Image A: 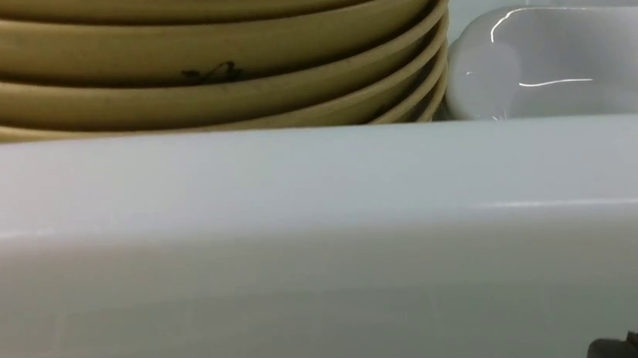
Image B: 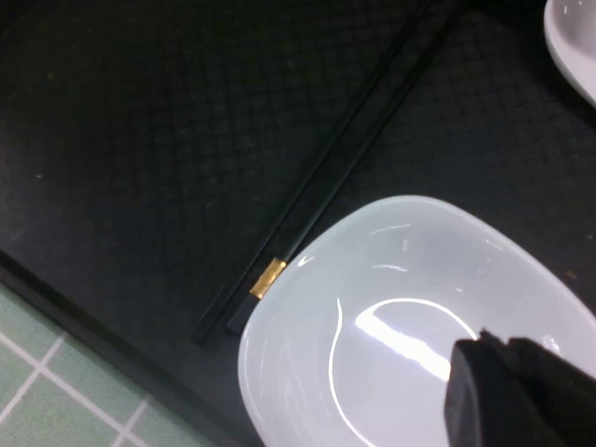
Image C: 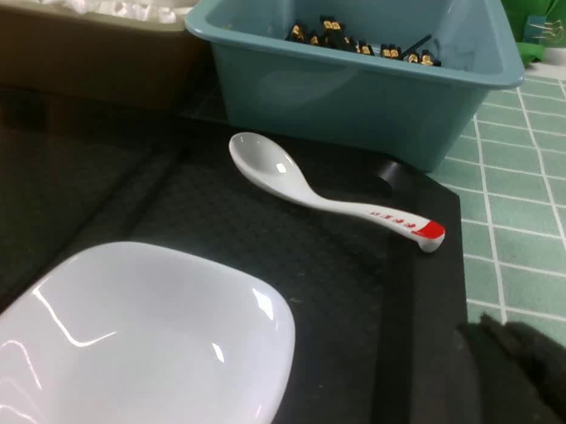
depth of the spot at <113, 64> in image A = 19.1 cm
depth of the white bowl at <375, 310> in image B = 24.0 cm
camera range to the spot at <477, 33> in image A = 29.9 cm
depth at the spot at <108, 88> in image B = 30.4 cm
